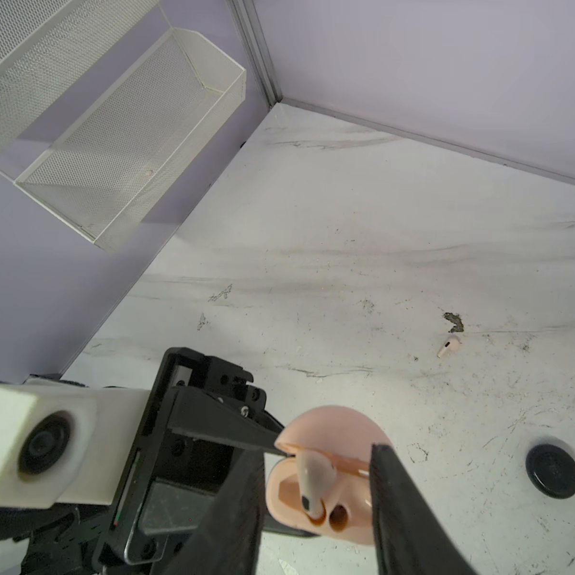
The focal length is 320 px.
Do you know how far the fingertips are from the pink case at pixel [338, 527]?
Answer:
Estimated at 3.7 cm.
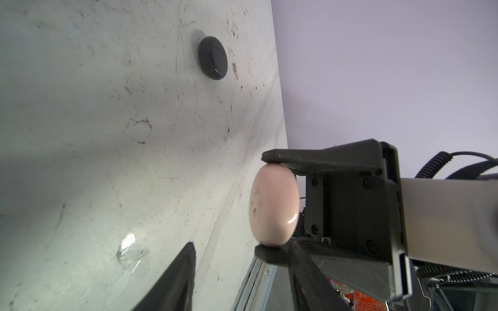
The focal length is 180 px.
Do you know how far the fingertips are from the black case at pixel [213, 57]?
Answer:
Estimated at 20.8 cm.
